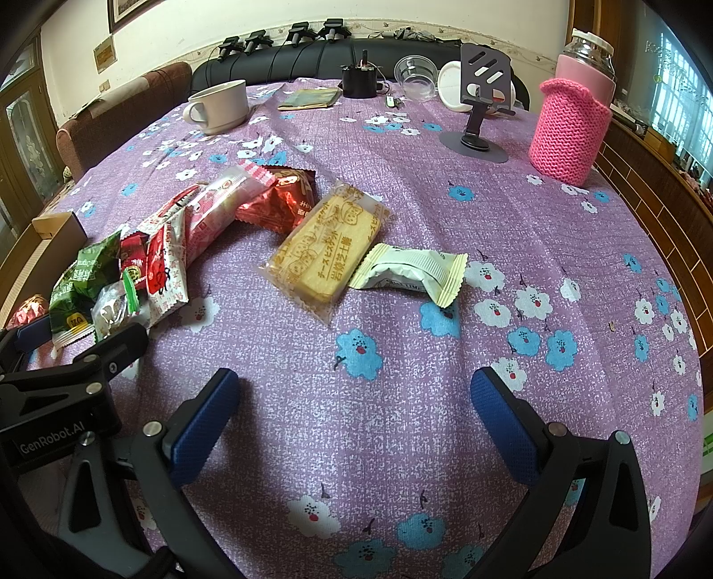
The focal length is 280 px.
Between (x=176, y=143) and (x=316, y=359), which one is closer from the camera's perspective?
(x=316, y=359)

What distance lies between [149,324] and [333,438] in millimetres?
113

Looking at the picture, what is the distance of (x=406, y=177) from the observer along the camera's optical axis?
0.198 meters

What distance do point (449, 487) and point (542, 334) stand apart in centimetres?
9.1

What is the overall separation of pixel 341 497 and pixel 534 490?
0.070 m

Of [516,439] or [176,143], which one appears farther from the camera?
[176,143]

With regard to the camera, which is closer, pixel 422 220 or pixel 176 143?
pixel 422 220

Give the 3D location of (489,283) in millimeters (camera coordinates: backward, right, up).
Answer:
(-139, 75, 6)

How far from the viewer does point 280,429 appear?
0.098 m

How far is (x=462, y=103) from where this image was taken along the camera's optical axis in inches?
8.25

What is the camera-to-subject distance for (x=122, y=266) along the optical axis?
0.130 m

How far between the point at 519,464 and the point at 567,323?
0.335 feet

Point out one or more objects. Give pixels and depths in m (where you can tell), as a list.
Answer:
- biscuit packet (330, 254): 0.138 m
- phone stand (481, 85): 0.195 m
- pink knit-covered jar (571, 125)
- pale green packet (415, 272): 0.117 m

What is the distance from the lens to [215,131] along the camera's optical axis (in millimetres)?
287

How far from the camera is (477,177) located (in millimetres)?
207

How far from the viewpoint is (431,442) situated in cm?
9.4

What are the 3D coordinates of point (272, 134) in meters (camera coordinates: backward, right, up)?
(-0.236, -0.083, 0.163)

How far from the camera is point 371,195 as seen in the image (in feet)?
0.602
